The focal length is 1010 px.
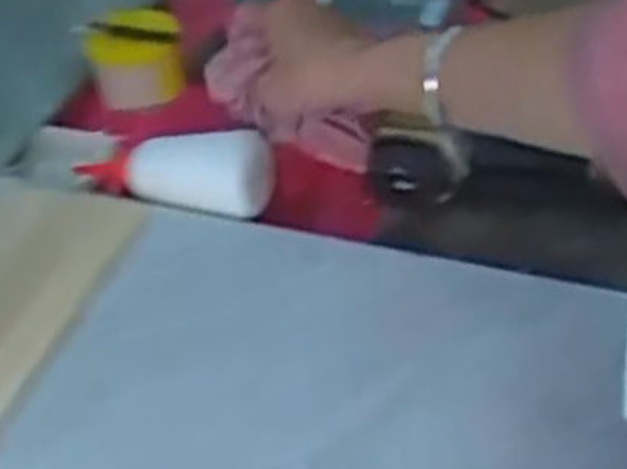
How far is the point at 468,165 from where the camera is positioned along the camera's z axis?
0.73m

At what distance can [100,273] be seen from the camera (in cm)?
68.5

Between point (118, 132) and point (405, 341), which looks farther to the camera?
point (118, 132)

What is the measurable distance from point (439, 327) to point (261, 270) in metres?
0.13

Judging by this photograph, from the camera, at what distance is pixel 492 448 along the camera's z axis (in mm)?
560

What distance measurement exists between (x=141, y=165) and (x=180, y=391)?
21.6 cm

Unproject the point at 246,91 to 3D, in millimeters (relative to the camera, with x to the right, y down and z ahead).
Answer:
(-48, -102, 727)

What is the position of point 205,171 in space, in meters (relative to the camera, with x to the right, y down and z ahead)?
(-0.080, -0.046, 0.743)

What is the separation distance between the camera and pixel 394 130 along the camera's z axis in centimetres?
71.0

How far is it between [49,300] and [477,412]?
11.34 inches

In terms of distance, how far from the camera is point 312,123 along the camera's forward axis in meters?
0.76

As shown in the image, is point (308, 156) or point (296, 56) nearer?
point (296, 56)

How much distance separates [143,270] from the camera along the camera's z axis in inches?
26.99

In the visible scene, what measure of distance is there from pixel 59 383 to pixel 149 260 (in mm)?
121

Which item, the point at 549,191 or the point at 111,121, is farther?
the point at 111,121

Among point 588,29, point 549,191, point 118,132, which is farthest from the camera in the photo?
point 118,132

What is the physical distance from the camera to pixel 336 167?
78.0 cm

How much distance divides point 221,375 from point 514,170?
27.1 cm

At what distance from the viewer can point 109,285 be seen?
2.207 ft

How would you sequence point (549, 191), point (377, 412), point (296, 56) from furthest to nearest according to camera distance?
point (549, 191), point (296, 56), point (377, 412)

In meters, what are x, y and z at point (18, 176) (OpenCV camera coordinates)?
(-0.233, -0.046, 0.789)

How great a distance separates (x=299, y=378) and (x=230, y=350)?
51mm

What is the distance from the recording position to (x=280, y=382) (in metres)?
0.61
